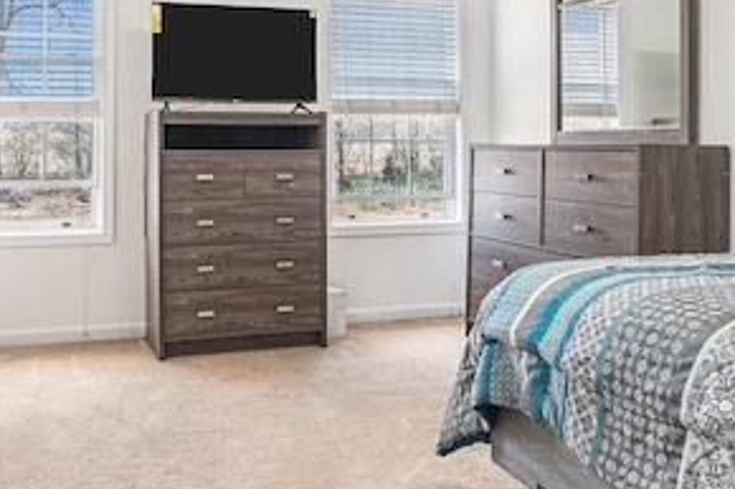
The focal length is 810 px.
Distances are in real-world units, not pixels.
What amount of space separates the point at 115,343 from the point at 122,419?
1.32 m

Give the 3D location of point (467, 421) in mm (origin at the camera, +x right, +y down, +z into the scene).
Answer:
(270, 494, 2372)

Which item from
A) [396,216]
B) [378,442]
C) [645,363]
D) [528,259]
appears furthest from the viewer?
[396,216]

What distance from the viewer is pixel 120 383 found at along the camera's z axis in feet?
12.3

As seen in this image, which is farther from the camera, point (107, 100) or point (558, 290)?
point (107, 100)

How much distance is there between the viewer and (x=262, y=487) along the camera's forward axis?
2.65 m

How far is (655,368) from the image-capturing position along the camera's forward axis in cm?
170

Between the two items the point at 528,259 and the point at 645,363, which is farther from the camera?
the point at 528,259

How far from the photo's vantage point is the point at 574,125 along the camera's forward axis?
4634 millimetres

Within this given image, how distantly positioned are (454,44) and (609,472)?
393 cm

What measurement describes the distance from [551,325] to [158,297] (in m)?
2.63

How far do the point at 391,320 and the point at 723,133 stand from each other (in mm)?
2241

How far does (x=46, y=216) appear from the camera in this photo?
4.45 meters

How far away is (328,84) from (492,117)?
1159mm

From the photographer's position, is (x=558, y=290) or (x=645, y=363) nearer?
(x=645, y=363)

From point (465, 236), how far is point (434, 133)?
28.0 inches

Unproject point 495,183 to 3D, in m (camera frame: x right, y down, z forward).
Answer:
(0.69, -0.34, 4.56)

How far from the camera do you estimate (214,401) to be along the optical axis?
3.52 metres

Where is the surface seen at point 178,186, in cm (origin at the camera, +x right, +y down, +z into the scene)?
(-99, -30, 410)

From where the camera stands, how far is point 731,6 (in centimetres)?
374

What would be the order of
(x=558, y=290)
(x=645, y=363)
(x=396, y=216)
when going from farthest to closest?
(x=396, y=216), (x=558, y=290), (x=645, y=363)

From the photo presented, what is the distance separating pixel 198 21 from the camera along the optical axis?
4.33 metres

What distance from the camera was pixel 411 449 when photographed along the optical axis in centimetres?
302
